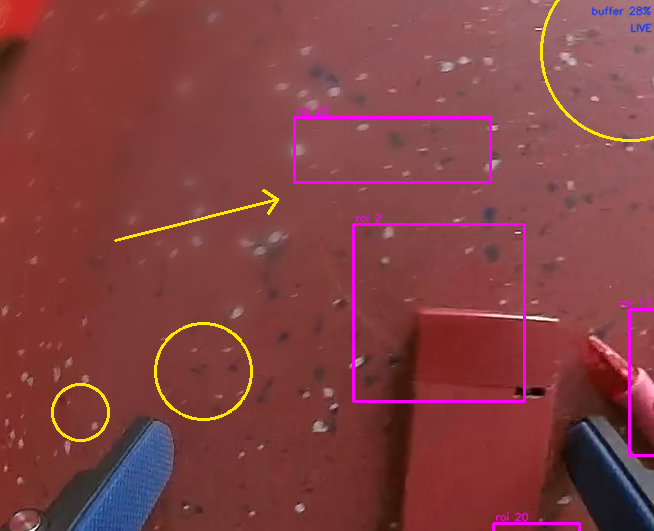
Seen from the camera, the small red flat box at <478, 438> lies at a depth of 3.7 inches.
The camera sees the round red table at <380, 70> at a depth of 4.3 inches.
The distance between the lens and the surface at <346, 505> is 4.2 inches.
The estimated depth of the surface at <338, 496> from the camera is 4.2 inches.
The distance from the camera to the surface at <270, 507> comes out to 4.3 inches.
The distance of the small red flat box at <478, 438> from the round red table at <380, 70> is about 3.5 inches.
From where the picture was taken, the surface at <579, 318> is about 3.9 inches away.
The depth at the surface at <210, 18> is 4.6 inches.
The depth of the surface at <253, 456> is 4.3 inches.
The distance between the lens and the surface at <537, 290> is 4.0 inches.
